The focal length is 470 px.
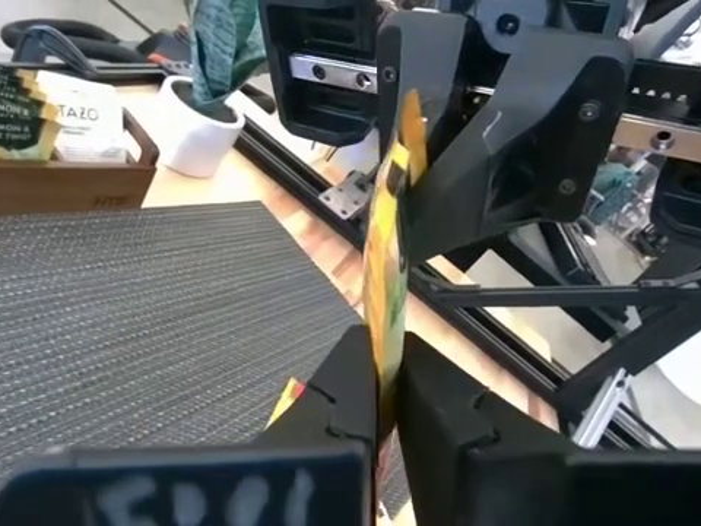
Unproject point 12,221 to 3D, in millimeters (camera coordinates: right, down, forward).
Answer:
(-261, -32, 359)

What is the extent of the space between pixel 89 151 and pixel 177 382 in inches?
8.44

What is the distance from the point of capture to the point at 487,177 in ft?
0.396

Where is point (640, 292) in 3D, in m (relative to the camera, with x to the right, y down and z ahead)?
(0.342, 0.035, 0.557)

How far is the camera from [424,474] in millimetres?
78

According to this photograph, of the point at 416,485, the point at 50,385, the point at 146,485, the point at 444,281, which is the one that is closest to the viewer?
the point at 146,485

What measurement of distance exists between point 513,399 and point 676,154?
0.530 m

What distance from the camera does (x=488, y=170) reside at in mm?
120

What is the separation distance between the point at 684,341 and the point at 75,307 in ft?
2.095

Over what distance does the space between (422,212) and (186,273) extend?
1.173 ft

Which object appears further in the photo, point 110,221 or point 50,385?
point 110,221

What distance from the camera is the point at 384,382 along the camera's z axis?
0.285ft

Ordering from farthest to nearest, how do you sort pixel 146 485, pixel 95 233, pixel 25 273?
pixel 95 233 → pixel 25 273 → pixel 146 485

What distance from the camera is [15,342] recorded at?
296mm

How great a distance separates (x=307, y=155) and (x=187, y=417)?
527 mm

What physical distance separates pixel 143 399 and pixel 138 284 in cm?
10.9

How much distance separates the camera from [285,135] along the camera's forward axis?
784mm

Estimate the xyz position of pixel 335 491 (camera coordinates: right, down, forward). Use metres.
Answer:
(-0.001, 0.017, 0.036)

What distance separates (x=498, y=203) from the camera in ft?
0.444

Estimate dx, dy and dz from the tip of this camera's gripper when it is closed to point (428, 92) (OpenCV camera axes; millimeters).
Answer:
(13, -69, 25)

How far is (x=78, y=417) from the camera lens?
0.936 feet

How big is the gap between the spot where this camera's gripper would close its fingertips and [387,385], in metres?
0.022

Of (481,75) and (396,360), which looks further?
(481,75)

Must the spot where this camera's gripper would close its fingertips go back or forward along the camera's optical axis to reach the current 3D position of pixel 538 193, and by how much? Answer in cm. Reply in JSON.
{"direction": "forward", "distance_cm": 3.5}

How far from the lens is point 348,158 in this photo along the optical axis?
82.9 cm

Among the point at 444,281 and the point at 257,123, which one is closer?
the point at 444,281

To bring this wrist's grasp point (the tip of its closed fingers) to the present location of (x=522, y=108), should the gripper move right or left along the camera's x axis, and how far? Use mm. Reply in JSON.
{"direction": "right", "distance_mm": 35}
